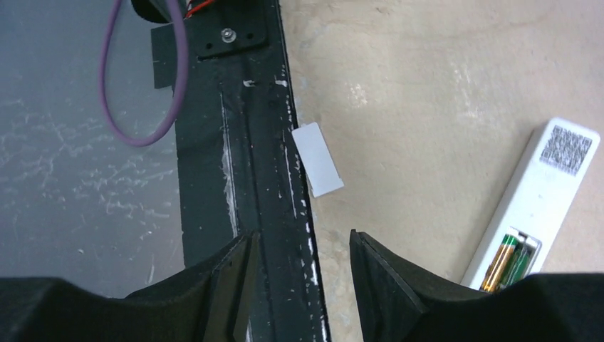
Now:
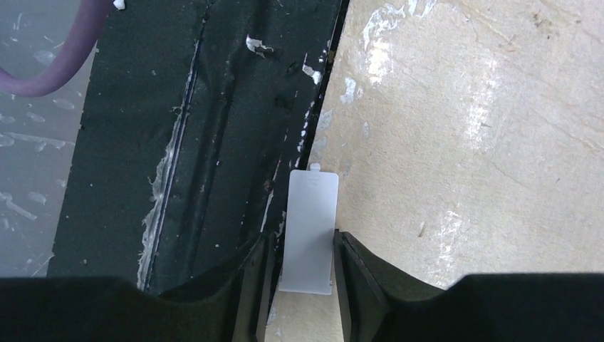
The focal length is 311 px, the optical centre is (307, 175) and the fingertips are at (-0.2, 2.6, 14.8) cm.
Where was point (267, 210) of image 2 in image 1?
[287, 158]
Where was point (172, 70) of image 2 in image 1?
[213, 111]
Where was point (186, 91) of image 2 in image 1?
[223, 118]
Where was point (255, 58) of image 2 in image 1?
[251, 89]
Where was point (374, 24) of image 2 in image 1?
[301, 48]
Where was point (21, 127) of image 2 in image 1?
[149, 172]
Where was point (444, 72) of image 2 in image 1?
[346, 52]
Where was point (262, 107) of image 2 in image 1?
[263, 110]
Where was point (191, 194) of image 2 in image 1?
[244, 168]
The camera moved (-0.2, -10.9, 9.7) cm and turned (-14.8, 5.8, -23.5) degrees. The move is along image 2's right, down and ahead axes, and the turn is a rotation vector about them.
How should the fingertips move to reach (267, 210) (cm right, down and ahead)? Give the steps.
In image 1: (287, 158)
Lens distortion: small
Corrected for the turn = (287, 158) rotated by (14.8, -5.8, 23.5) degrees = (280, 62)
Parallax in y = 62 - 210 = -148 px
Pixels from centre = 62 - 175 = -113 px
Depth = (focal length · move down - pixels from centre · move ahead) / parallax = (311 · (-10.9) - (-113) · 9.7) / (-148) = (-3389.9 - (-1096.1)) / (-148) = -2293.8 / (-148) = 15.5 cm
Right of the camera = (x - centre x) · depth / focal length = (267 - 307) · 15.5 / 311 = -2.0 cm
Down from the camera = (y - centre y) · depth / focal length = (210 - 175) · 15.5 / 311 = 1.7 cm
Offset = (right, down, depth) - fingertips = (-2.0, 1.7, 15.5) - (-0.2, 2.6, 14.8) = (-1.8, -0.9, 0.7) cm
Is that point where the fingertips would close? maybe
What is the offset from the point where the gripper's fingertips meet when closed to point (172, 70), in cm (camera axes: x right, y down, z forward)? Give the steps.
In image 1: (213, 111)
Lens distortion: small
Corrected for the turn = (213, 111) rotated by (14.8, -5.8, 23.5) degrees = (222, -27)
Parallax in y = -27 - 70 = -97 px
Pixels from centre = -27 - 175 = -202 px
Depth = (focal length · move down - pixels from centre · move ahead) / parallax = (311 · (-10.9) - (-202) · 9.7) / (-97) = (-3389.9 - (-1959.4)) / (-97) = -1430.5 / (-97) = 14.7 cm
Right of the camera = (x - centre x) · depth / focal length = (172 - 307) · 14.7 / 311 = -6.4 cm
Down from the camera = (y - centre y) · depth / focal length = (70 - 175) · 14.7 / 311 = -5.0 cm
Offset = (right, down, depth) - fingertips = (-6.4, -5.0, 14.7) - (-0.2, 2.6, 14.8) = (-6.2, -7.6, -0.1) cm
Is that point where the fingertips would close? no
